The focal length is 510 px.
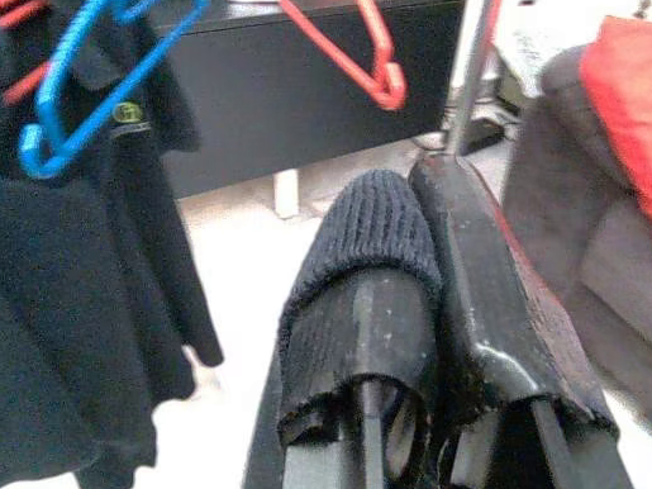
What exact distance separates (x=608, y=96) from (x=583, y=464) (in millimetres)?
715

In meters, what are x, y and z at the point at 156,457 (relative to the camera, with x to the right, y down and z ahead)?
(-0.247, 0.311, 0.780)

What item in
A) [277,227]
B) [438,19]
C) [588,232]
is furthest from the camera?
[277,227]

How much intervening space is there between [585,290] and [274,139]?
24.77 inches

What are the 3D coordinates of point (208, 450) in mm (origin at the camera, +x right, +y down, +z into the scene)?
(-192, 336, 870)

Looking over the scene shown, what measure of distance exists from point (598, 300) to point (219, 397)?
67.0 centimetres

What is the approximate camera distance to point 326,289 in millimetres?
63

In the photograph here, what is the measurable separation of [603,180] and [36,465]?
80.3 centimetres

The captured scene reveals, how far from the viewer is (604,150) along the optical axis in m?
0.739

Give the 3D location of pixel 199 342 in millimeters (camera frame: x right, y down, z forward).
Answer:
(-192, 148, 805)

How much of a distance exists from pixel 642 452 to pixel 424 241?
1036mm

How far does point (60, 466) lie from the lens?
18.65 inches

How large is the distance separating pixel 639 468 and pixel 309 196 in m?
0.919

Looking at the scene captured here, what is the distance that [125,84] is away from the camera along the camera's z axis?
0.396 meters

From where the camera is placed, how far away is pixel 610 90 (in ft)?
2.123

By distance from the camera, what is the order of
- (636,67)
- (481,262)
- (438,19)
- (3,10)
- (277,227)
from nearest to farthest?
(481,262), (3,10), (636,67), (438,19), (277,227)

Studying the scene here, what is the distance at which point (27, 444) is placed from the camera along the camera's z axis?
1.445 ft

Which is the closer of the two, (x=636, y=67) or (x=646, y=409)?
(x=636, y=67)

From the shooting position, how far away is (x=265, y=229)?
128.2cm

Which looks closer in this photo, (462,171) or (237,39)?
(462,171)

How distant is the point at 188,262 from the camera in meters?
0.698

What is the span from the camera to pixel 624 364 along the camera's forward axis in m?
0.851

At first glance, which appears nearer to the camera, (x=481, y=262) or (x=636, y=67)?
(x=481, y=262)
